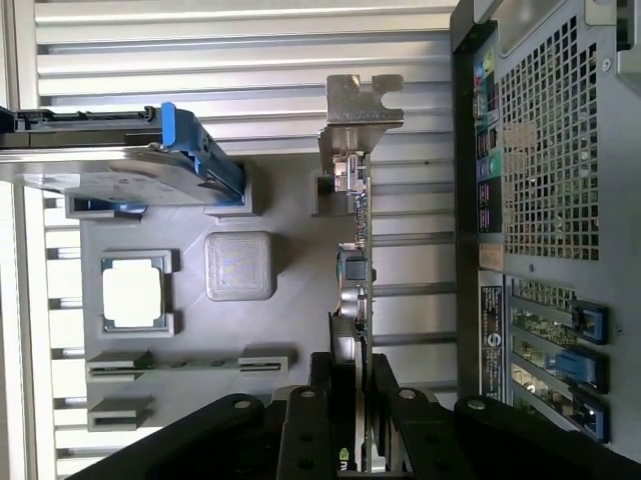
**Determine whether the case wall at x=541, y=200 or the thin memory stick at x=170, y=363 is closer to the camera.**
the case wall

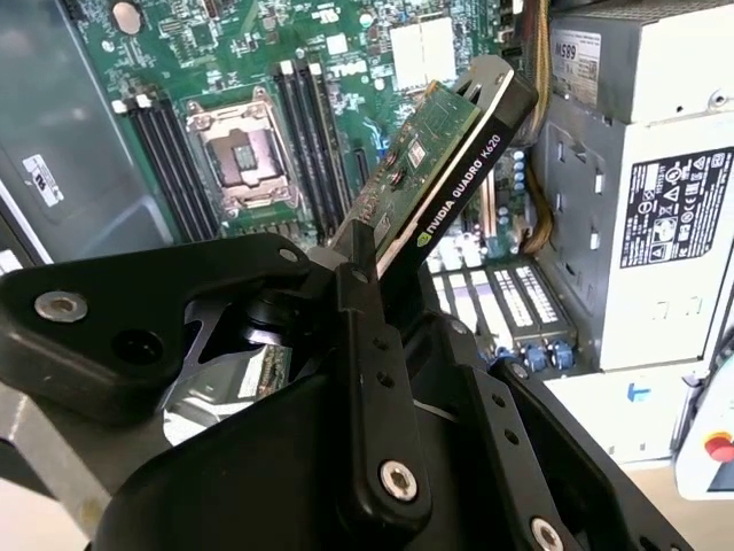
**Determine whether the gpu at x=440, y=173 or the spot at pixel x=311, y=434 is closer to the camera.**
the spot at pixel x=311, y=434

